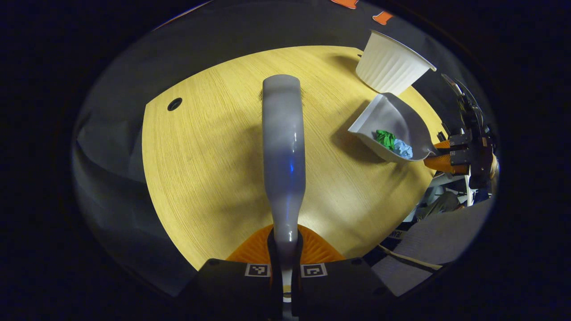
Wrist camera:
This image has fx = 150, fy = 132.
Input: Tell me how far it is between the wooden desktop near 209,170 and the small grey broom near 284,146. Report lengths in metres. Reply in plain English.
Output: Roughly 0.173 m in a straight line.
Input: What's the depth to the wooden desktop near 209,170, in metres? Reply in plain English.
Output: Depth: 0.217 m.
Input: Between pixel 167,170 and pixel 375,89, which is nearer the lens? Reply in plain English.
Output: Pixel 167,170 is closest.
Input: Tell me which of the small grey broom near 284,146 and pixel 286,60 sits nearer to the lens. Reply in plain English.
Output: The small grey broom near 284,146 is closer.
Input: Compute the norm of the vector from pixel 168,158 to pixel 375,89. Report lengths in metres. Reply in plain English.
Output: 0.575 m or so.
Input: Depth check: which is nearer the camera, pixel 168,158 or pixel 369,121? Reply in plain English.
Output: Pixel 168,158 is in front.
